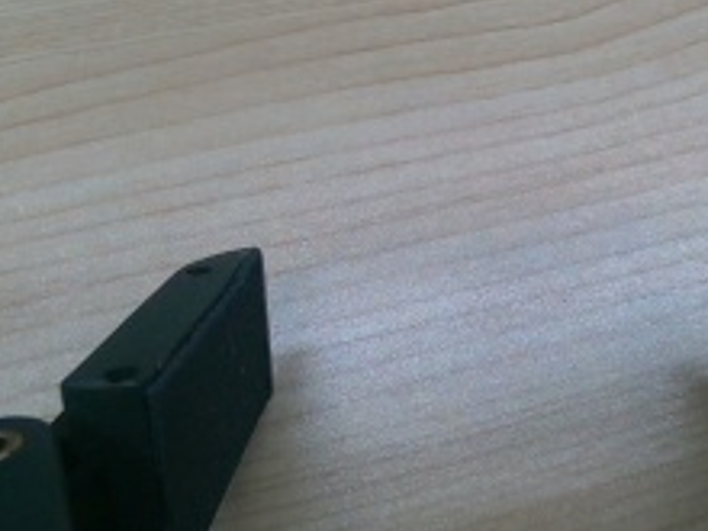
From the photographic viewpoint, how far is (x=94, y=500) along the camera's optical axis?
0.067 m

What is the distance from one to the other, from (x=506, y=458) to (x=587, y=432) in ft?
0.042

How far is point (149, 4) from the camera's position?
15.1 centimetres

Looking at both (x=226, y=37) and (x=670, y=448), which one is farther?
(x=226, y=37)

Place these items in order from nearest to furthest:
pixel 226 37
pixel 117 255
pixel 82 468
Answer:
1. pixel 82 468
2. pixel 117 255
3. pixel 226 37

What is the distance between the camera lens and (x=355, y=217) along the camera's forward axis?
12.3 centimetres

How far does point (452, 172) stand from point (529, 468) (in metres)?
0.054

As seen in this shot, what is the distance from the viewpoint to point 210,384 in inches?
2.95

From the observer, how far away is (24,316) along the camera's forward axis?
120 millimetres

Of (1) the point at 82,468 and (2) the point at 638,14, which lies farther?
(2) the point at 638,14

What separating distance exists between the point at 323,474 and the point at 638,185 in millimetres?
74

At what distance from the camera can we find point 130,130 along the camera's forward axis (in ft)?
0.447

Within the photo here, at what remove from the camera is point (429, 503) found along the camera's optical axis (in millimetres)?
100

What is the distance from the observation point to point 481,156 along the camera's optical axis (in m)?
0.127

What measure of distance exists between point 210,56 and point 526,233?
73mm

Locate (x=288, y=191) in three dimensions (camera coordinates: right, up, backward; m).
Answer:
(-0.011, 0.013, -0.127)

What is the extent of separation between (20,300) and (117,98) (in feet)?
0.143

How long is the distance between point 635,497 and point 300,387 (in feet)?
0.172

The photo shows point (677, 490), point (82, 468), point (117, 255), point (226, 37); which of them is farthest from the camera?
point (226, 37)

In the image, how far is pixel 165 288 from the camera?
0.083m

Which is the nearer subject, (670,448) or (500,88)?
(670,448)

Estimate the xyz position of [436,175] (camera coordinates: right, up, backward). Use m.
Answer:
(0.015, 0.016, -0.126)

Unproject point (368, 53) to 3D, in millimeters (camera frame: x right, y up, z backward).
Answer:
(3, 43, -140)
